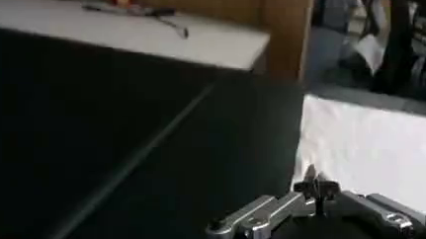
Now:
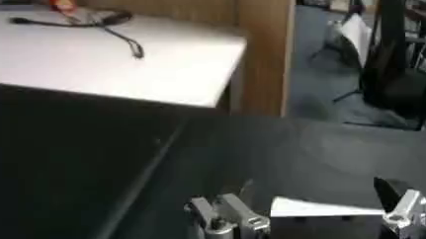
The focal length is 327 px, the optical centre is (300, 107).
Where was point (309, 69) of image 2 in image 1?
[322, 82]
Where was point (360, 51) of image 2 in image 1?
[372, 66]
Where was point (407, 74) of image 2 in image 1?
[412, 82]
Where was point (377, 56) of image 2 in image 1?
[385, 65]
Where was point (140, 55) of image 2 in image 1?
[185, 35]
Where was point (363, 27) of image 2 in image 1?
[377, 47]
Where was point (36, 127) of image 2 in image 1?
[118, 67]
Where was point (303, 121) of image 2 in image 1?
[313, 83]
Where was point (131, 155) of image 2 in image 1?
[187, 86]
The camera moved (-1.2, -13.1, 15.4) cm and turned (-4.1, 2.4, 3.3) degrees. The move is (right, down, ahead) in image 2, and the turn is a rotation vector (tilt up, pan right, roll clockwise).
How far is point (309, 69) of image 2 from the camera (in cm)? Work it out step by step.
Match in image 1: (322, 82)
Lens distortion: small
Corrected for the turn = (322, 82) rotated by (4.1, -2.4, -3.3) degrees = (306, 58)
Disparity in y = 58 - 69 = -11 px
Pixels from centre = 58 - 107 = -49 px
Depth = (focal length * move down - pixels from centre * move ahead) / disparity = (327 * (-13.1) - (-49) * 15.4) / (-11) = (-4283.7 - (-754.6)) / (-11) = -3529.1 / (-11) = 320.8 cm
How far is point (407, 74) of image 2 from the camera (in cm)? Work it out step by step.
Match in image 1: (412, 82)
Lens distortion: small
Corrected for the turn = (412, 82) rotated by (4.1, -2.4, -3.3) degrees = (396, 53)
Disparity in y = 53 - 74 = -21 px
Pixels from centre = 53 - 107 = -54 px
Depth = (focal length * move down - pixels from centre * move ahead) / disparity = (327 * (-13.1) - (-54) * 15.4) / (-21) = (-4283.7 - (-831.6)) / (-21) = -3452.1 / (-21) = 164.4 cm
